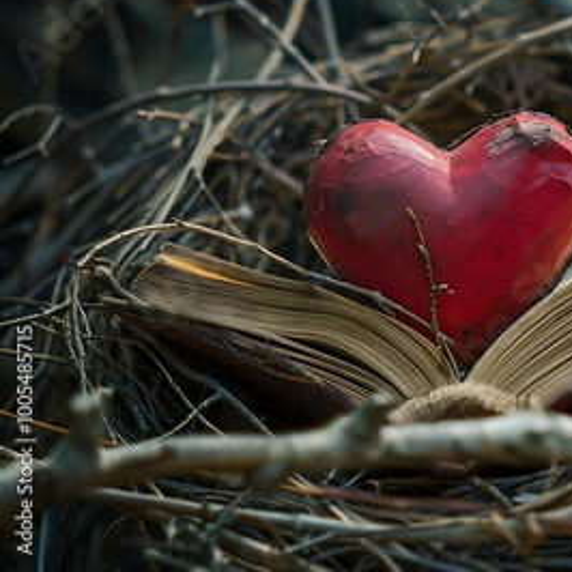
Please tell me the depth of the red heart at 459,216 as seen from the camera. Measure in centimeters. 77.6 cm
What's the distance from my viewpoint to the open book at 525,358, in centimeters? 76.6 cm
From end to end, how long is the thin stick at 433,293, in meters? 0.062 m
